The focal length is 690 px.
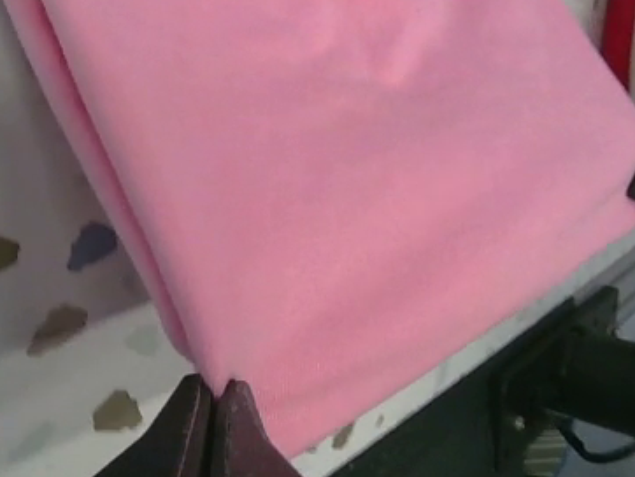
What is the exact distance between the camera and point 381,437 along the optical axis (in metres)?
0.341

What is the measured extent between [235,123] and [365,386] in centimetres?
8.1

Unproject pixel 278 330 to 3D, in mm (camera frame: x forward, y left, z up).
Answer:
(168, 10, -23)

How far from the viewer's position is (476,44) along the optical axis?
0.270 metres

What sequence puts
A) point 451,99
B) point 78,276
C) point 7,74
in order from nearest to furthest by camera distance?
point 7,74 → point 78,276 → point 451,99

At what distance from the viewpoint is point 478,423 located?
421 millimetres

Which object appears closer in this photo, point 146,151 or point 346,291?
point 146,151

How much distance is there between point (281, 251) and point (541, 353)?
0.323m

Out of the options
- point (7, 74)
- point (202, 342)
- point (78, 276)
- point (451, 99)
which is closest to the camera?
point (202, 342)

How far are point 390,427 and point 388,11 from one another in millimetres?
202

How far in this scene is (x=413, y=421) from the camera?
0.362 meters

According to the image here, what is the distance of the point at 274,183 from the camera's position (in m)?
0.191

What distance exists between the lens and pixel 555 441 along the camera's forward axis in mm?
512

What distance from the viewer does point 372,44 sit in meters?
0.237

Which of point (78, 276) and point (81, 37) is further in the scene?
point (78, 276)

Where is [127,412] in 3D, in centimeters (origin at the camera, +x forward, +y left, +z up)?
(21.6, 6.2, -5.7)

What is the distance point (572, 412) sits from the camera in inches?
18.49

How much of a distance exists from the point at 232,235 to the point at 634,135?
7.71 inches

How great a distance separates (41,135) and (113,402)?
0.087 m

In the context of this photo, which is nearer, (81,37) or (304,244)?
(81,37)

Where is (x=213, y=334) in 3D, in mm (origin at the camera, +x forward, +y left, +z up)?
(153, 24, -22)

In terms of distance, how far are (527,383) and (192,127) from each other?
33.9 cm

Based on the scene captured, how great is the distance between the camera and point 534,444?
1.592ft
